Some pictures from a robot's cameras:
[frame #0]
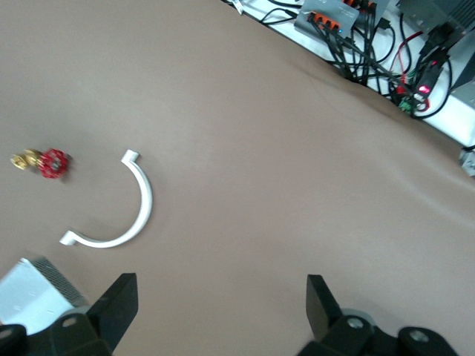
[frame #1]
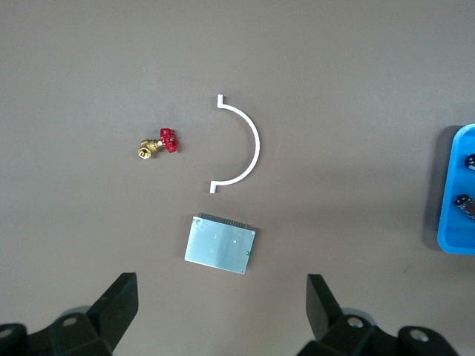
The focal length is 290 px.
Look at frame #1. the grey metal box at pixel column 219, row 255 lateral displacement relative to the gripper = 3.2 centimeters to the left
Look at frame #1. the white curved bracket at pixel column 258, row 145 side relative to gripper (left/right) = Right
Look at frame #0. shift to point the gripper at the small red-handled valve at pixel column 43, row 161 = 31.1 centimeters to the left, then 6.7 centimeters up
